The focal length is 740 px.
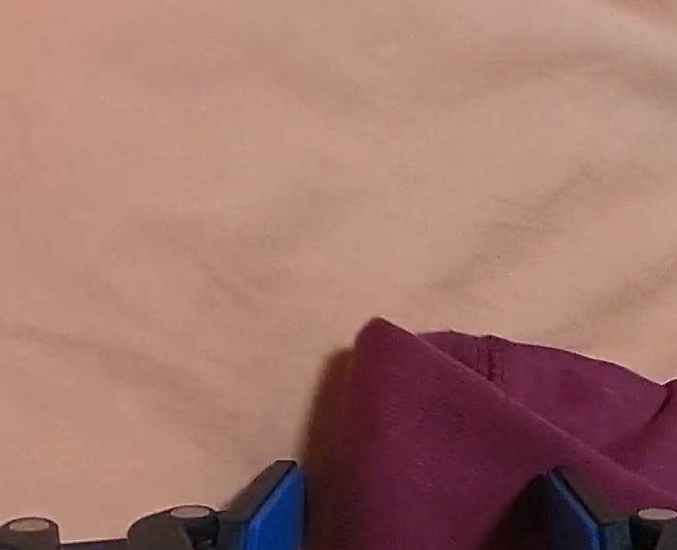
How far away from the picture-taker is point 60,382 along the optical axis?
12.4 cm

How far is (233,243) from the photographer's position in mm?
151

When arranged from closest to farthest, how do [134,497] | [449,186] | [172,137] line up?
[134,497]
[172,137]
[449,186]

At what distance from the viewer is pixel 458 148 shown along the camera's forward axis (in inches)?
7.61

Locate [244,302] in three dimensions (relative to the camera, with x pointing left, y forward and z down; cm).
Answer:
(1.9, 14.7, 0.5)

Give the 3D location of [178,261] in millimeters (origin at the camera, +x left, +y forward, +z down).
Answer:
(31, 143, -3)

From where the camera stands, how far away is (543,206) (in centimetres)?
20.2

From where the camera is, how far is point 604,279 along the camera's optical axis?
20.5 cm

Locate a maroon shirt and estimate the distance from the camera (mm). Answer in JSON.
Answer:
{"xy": [447, 470], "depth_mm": 129}

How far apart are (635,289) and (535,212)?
0.042 meters

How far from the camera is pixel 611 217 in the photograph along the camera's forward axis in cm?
21.6

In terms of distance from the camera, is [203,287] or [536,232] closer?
[203,287]

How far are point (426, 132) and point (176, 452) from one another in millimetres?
105

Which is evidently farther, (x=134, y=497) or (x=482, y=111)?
(x=482, y=111)

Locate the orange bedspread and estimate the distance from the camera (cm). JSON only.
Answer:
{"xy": [218, 112], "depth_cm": 15.9}

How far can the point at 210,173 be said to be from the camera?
0.503 feet

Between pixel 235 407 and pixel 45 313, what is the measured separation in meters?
0.040

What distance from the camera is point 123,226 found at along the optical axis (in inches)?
5.51

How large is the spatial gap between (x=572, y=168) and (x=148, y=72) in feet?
0.418
